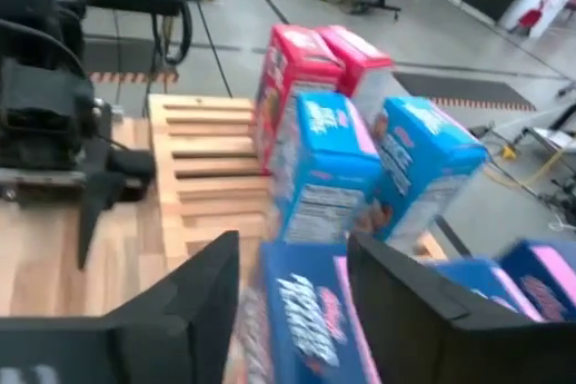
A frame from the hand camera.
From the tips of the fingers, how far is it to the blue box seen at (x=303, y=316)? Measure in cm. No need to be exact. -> Approximately 3 centimeters
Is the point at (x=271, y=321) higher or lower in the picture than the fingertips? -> Lower
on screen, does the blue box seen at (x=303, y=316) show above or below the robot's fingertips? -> Below
